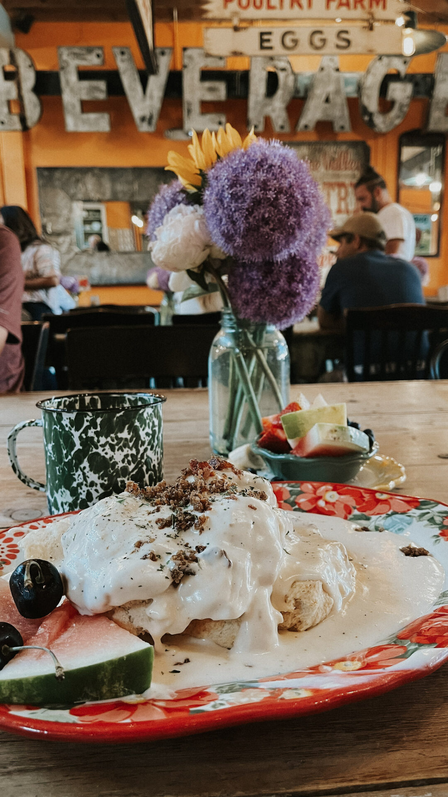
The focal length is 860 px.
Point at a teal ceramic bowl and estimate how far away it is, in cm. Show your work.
Pixel: (314, 465)
Edges: (252, 451), (362, 465)
Apparent span = √((362 - 252)² + (465 - 451)²) = 111 px
Physical span ≈ 10.6 cm
Distance from the camera = focal length · physical span / apparent span = 860 · 10.6 / 111 = 82.1 cm
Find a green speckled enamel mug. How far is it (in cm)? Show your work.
Pixel: (95, 446)
Edges: (17, 474), (162, 421)
Apparent span = √((162 - 17)² + (474 - 421)²) = 154 px
Physical span ≈ 13.1 cm
Distance from the camera = focal length · physical span / apparent span = 860 · 13.1 / 154 = 73.2 cm
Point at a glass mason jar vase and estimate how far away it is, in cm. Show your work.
Pixel: (244, 380)
Edges: (227, 453), (256, 324)
Apparent span = √((256 - 227)² + (453 - 324)²) = 132 px
Physical span ≈ 15.1 cm
Distance from the camera = focal length · physical span / apparent span = 860 · 15.1 / 132 = 98.4 cm
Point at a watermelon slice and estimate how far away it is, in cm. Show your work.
Pixel: (332, 441)
Edges: (294, 446), (368, 439)
Apparent span = √((368 - 294)² + (446 - 439)²) = 74 px
Physical span ≈ 7.1 cm
Distance from the camera = focal length · physical span / apparent span = 860 · 7.1 / 74 = 82.5 cm
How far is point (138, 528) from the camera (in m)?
0.580
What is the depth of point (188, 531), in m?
0.577
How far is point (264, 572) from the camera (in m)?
0.567
